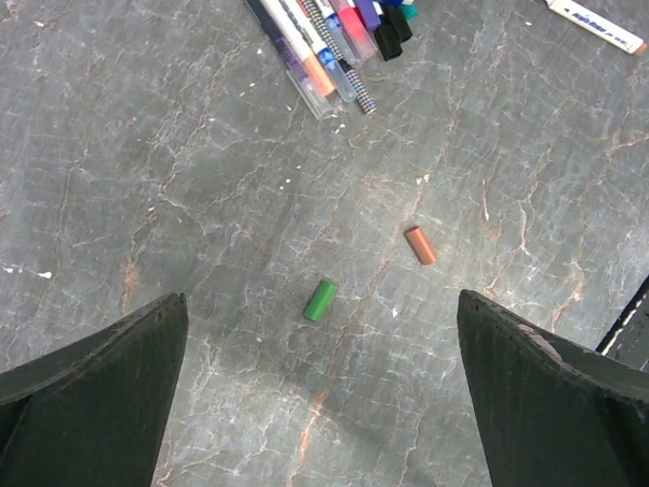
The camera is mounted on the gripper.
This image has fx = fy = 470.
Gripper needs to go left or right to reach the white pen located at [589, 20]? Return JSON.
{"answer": "right"}
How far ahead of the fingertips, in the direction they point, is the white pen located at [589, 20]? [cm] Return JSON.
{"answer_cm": 31.2}
